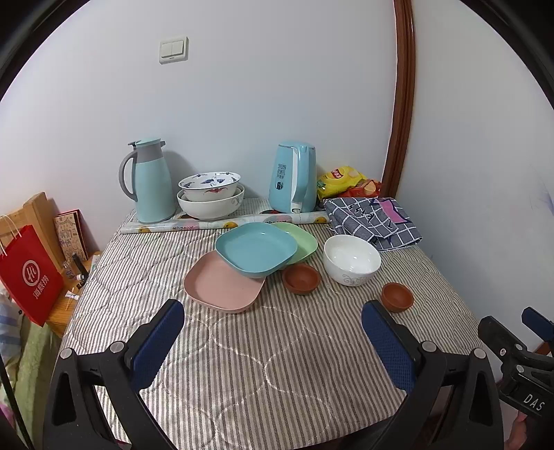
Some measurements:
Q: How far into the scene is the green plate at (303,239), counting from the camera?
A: That's 50.5 cm.
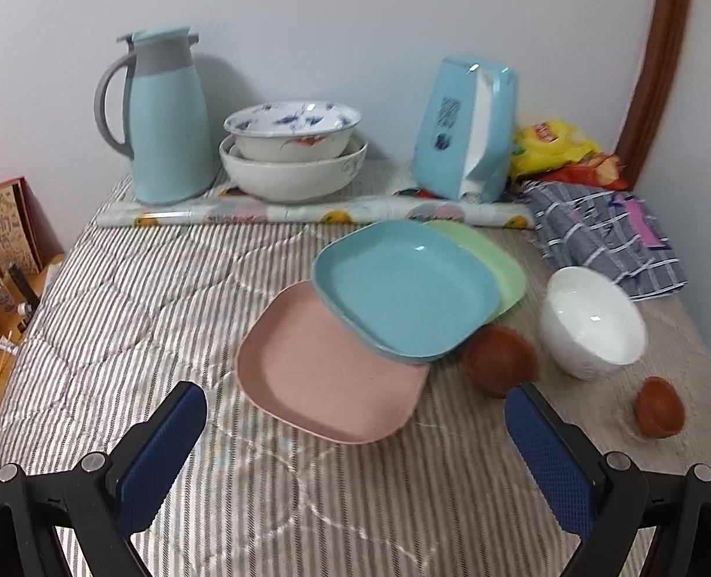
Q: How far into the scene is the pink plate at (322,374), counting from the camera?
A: That's 28.8 cm.
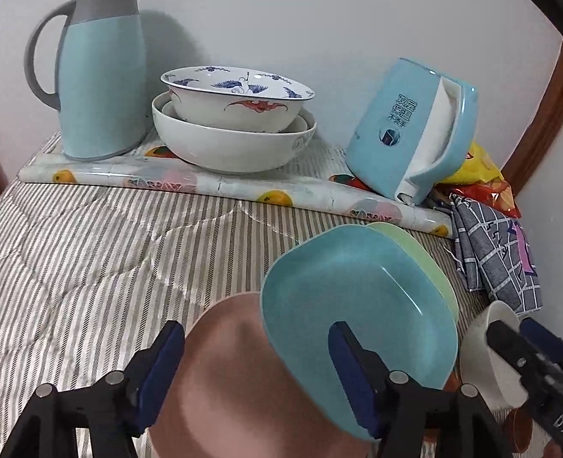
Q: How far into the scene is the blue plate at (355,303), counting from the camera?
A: That's 18.0 cm.
